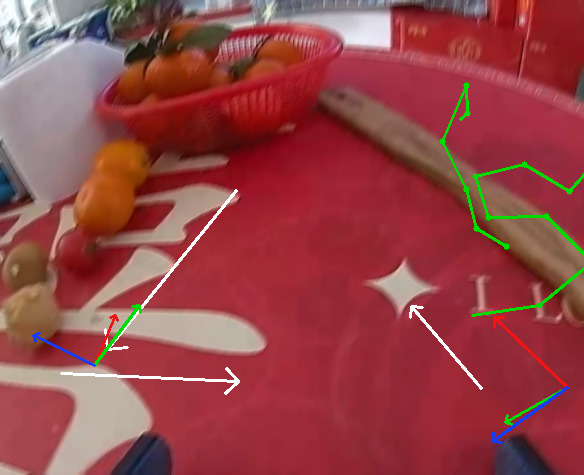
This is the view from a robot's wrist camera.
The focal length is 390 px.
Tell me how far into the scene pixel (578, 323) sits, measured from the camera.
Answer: 12.4 cm
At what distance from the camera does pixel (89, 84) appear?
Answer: 23.1 cm
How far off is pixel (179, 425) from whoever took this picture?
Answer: 12.0 cm
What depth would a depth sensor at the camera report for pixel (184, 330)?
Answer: 14.9 cm
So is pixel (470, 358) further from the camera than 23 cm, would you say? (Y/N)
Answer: N
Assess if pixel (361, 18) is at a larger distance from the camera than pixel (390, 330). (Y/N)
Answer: Y
